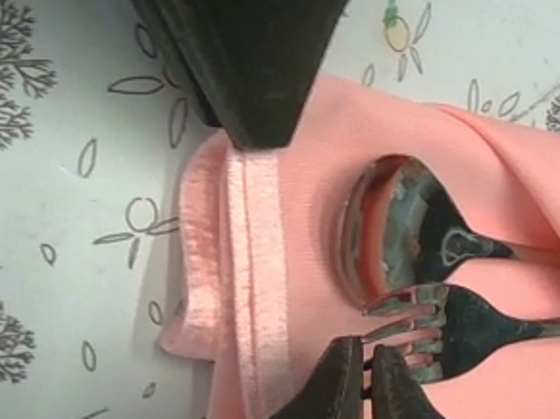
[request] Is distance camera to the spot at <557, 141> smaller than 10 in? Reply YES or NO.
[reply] YES
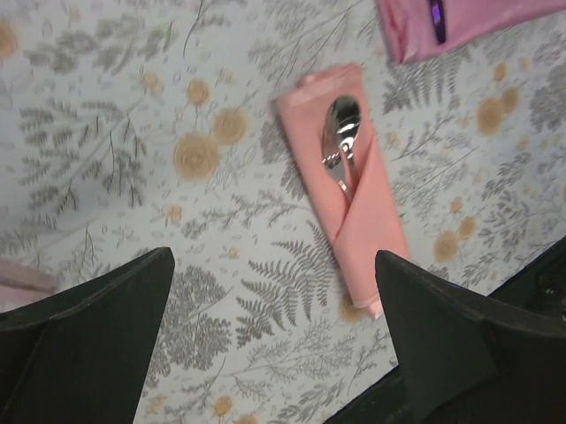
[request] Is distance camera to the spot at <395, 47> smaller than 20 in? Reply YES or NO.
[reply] YES
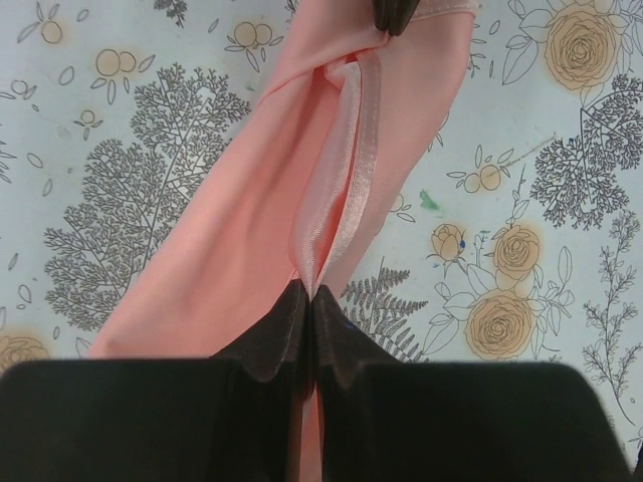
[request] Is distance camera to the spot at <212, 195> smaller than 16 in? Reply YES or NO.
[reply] YES
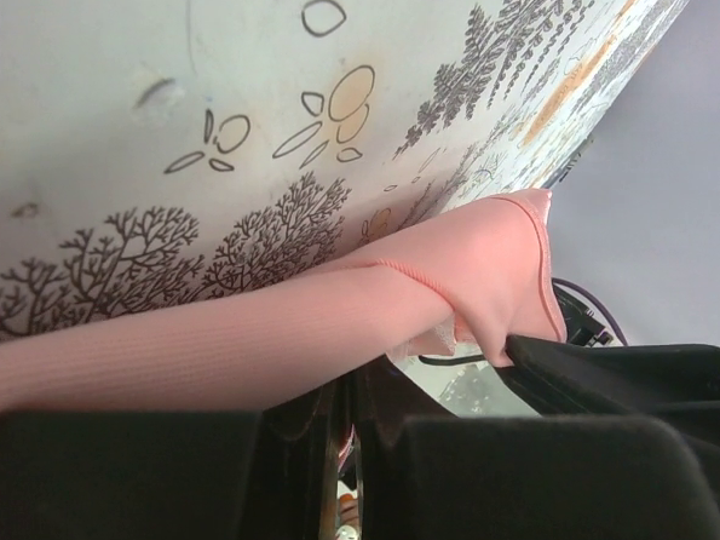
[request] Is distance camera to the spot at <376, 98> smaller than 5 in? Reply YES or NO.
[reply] YES
